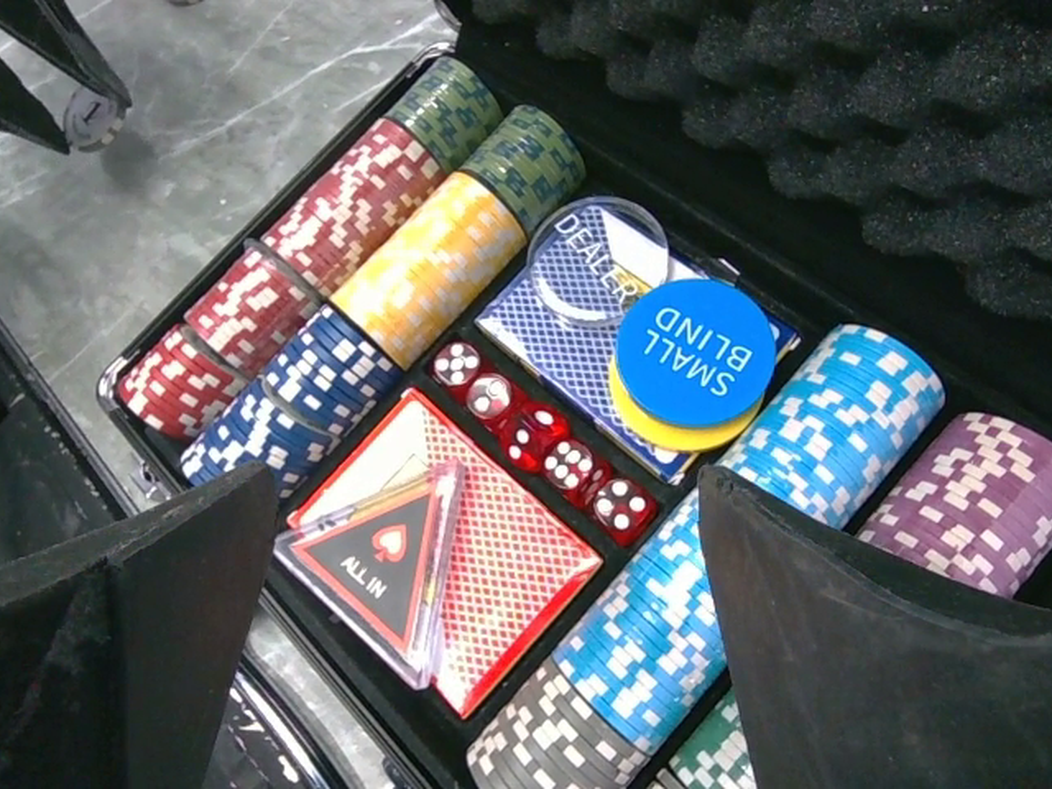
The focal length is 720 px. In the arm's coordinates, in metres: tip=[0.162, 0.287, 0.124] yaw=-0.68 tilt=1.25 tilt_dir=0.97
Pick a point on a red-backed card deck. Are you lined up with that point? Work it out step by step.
Red-backed card deck: pixel (525, 562)
Going straight down, the gripper lands at: (556, 545)
Gap right in the image ≈ -0.010 m
Gap up in the image ≈ -0.005 m
Image right, in the arm's axes = (cos(yaw), sin(yaw)) = (cos(-0.68), sin(-0.68)) = (0.778, -0.629)
Image up, in the arm's axes = (-sin(yaw), cos(yaw)) = (0.629, 0.778)
Move = gap right * image right + gap up * image up = -0.010 * (0.778, -0.629) + (-0.005) * (0.629, 0.778) = (-0.011, 0.002) m
New position = tip + move = (0.162, 0.287) + (-0.011, 0.002) = (0.151, 0.289) m
Length of the move = sqrt((-0.011)^2 + 0.002^2) = 0.011 m
Lined up (within 0.02 m)? 0.011 < 0.02, so yes
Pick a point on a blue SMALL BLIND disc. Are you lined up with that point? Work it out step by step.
Blue SMALL BLIND disc: pixel (694, 349)
Going straight down, the gripper lands at: (556, 545)
Gap right in the image ≈ 0.048 m
Gap up in the image ≈ 0.058 m
Image right, in the arm's axes = (cos(yaw), sin(yaw)) = (cos(-0.68), sin(-0.68)) = (0.778, -0.629)
Image up, in the arm's axes = (-sin(yaw), cos(yaw)) = (0.629, 0.778)
Move = gap right * image right + gap up * image up = 0.048 * (0.778, -0.629) + 0.058 * (0.629, 0.778) = (0.074, 0.015) m
New position = tip + move = (0.162, 0.287) + (0.074, 0.015) = (0.236, 0.302) m
Length of the move = sqrt(0.074^2 + 0.015^2) = 0.076 m
Lined up (within 0.02 m)? 0.076 >= 0.02, so no
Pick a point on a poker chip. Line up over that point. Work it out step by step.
Poker chip: pixel (988, 497)
Going straight down, the gripper lands at: (556, 545)
Gap right in the image ≈ 0.120 m
Gap up in the image ≈ 0.006 m
Image right, in the arm's axes = (cos(yaw), sin(yaw)) = (cos(-0.68), sin(-0.68)) = (0.778, -0.629)
Image up, in the arm's axes = (-sin(yaw), cos(yaw)) = (0.629, 0.778)
Move = gap right * image right + gap up * image up = 0.120 * (0.778, -0.629) + 0.006 * (0.629, 0.778) = (0.097, -0.071) m
New position = tip + move = (0.162, 0.287) + (0.097, -0.071) = (0.259, 0.216) m
Length of the move = sqrt(0.097^2 + (-0.071)^2) = 0.120 m
Already lined up (within 0.02 m)? 0.120 >= 0.02, so no
